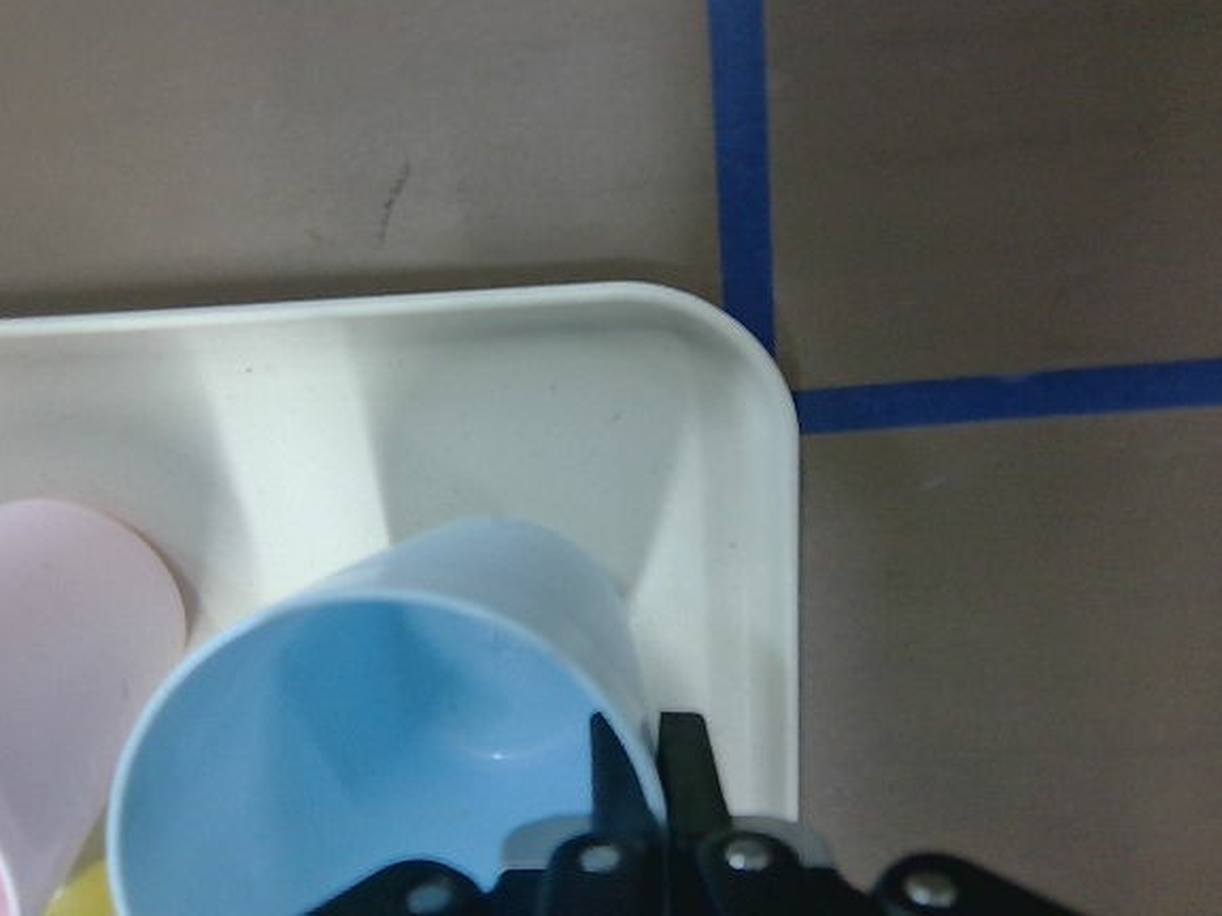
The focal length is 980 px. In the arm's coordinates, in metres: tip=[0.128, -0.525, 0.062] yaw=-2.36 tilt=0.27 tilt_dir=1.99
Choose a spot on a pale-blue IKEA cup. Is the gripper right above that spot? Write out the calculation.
Pale-blue IKEA cup: pixel (394, 715)
Going straight down, the gripper lands at: (663, 570)
Error right in the image: about -0.053 m
Error up in the image: about -0.015 m
Image right, in the arm's axes = (cos(yaw), sin(yaw)) = (cos(-2.36), sin(-2.36)) = (-0.710, -0.704)
Image up, in the arm's axes = (-sin(yaw), cos(yaw)) = (0.704, -0.710)
Move = error right * image right + error up * image up = -0.053 * (-0.710, -0.704) + (-0.015) * (0.704, -0.710) = (0.027, 0.048) m
Goal = tip + move = (0.128, -0.525) + (0.027, 0.048) = (0.155, -0.477) m
Distance to move = sqrt(0.027^2 + 0.048^2) = 0.055 m
Lined up (within 0.02 m)? 0.055 >= 0.02, so no
